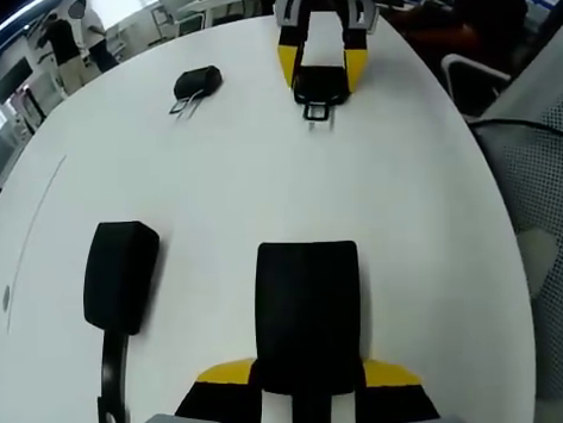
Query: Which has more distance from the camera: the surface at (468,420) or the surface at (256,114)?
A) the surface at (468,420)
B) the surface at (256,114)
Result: B) the surface at (256,114)
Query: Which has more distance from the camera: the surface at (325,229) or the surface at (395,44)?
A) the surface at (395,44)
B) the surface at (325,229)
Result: A) the surface at (395,44)
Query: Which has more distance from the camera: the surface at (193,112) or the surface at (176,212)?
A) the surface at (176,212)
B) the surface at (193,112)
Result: B) the surface at (193,112)
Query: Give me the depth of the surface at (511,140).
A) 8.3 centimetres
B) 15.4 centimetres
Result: B) 15.4 centimetres
